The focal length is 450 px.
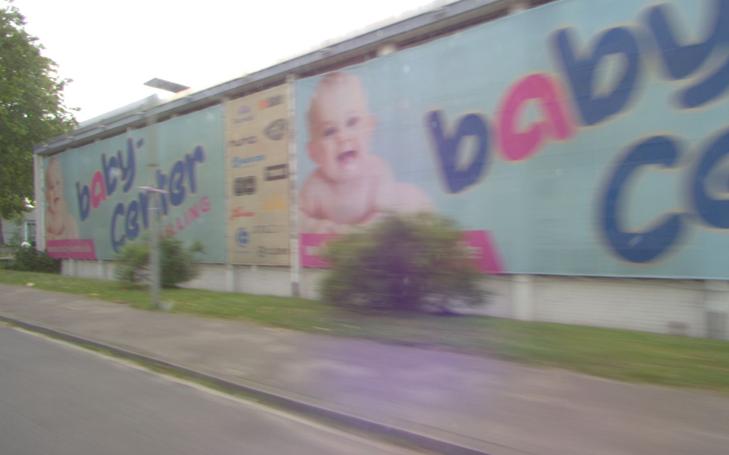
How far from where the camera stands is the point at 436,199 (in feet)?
38.6

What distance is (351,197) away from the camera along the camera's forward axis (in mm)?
13627

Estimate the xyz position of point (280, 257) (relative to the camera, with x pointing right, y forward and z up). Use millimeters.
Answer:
(-2891, 15621, -990)

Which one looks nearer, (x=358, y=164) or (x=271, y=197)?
(x=358, y=164)

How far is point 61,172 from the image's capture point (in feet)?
90.9

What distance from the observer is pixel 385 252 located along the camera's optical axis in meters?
8.47

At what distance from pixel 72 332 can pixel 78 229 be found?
21731 millimetres

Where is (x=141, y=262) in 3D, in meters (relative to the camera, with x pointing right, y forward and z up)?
(-6.55, 13.58, -0.98)

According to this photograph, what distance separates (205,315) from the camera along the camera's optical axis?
8640mm

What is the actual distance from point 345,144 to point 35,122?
30.9 m

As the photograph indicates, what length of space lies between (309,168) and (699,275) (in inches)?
428

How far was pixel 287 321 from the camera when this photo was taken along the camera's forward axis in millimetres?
7691

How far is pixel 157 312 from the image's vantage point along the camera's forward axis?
9.30 meters

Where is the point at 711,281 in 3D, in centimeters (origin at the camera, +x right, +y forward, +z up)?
(652, 800, -97)

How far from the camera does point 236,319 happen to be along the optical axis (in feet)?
27.3

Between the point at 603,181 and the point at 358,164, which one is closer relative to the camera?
the point at 603,181

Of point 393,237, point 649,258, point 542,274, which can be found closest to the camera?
point 393,237

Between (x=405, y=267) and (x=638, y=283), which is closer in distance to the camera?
(x=405, y=267)

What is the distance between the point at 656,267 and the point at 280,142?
11.8 metres

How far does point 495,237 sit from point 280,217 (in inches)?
309

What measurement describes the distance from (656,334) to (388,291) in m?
5.64

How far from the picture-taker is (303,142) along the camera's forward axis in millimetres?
14974

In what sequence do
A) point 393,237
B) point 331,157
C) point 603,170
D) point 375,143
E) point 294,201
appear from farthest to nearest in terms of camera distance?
point 294,201 > point 331,157 > point 375,143 > point 603,170 > point 393,237
